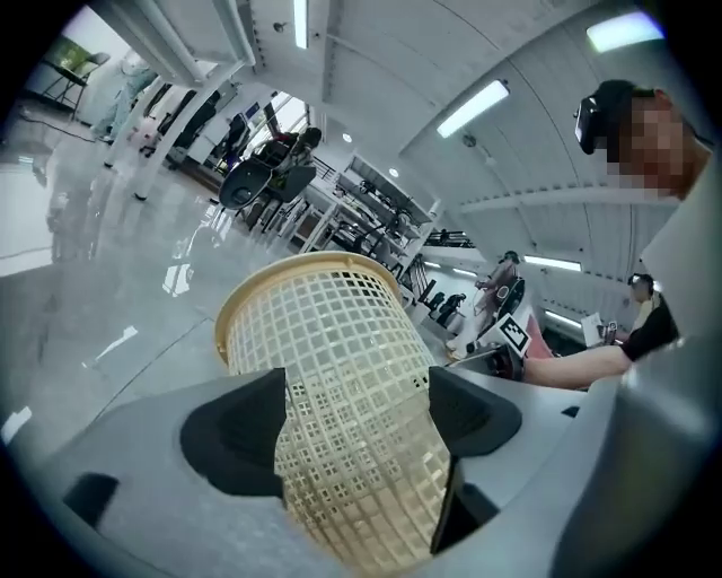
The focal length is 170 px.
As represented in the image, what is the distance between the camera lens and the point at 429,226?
335.3 cm

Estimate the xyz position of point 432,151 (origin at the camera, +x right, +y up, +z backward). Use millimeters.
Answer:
(1381, 2503, -2595)

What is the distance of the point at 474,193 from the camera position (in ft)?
9.347

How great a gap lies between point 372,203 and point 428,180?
5.256ft

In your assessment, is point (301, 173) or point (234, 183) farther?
point (301, 173)

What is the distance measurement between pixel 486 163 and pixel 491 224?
183.9cm

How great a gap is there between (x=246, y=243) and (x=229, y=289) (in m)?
0.676

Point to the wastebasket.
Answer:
(340,374)

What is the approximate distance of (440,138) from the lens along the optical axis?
220.6 centimetres

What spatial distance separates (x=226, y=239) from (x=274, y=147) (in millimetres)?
983

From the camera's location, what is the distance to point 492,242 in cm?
372.2

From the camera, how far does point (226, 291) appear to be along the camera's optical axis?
40.1cm

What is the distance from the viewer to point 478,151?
1.960 m

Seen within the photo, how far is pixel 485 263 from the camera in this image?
14.344 ft

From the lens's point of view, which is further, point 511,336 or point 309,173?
point 309,173

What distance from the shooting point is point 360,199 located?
10.112 ft

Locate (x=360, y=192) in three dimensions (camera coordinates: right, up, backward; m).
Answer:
(0.018, 1.604, -2.766)
